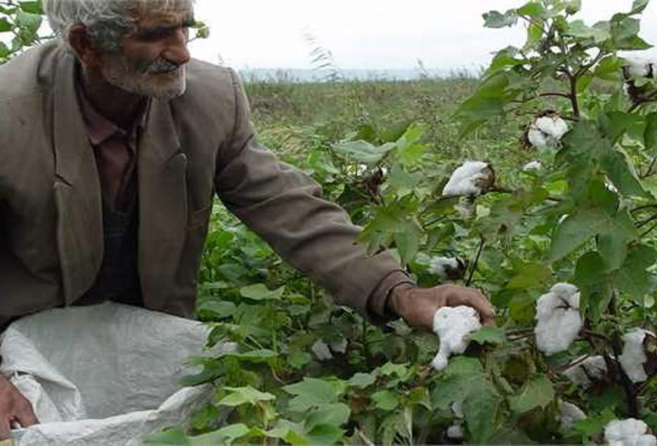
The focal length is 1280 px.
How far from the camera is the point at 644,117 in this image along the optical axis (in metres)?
1.84

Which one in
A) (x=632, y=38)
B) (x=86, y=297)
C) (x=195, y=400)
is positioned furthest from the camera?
(x=86, y=297)

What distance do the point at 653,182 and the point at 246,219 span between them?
3.22 feet

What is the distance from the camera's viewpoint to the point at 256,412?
178 cm

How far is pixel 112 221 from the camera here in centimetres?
259

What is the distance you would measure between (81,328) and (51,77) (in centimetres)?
51

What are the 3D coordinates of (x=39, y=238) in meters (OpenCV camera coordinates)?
(-0.57, 0.03, 2.54)

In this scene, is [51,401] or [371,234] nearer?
[371,234]

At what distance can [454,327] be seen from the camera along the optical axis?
77.3 inches

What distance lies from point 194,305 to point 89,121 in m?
0.50

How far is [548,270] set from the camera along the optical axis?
77.9 inches

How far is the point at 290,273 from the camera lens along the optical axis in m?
2.66

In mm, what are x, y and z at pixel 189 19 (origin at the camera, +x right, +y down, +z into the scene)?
(-258, -378, 2367)

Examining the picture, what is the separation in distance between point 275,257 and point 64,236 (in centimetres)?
47

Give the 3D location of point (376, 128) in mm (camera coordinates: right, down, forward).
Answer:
(211, -413, 5555)

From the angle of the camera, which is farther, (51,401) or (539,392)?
(51,401)

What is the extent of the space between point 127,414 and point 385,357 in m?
0.46

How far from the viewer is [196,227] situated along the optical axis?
2678mm

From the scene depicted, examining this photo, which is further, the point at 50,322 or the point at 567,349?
the point at 50,322

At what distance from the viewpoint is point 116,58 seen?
2367mm

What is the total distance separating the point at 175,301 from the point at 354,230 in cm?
48

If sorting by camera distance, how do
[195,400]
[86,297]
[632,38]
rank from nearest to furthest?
[632,38] → [195,400] → [86,297]

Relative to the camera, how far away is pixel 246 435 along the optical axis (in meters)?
1.60
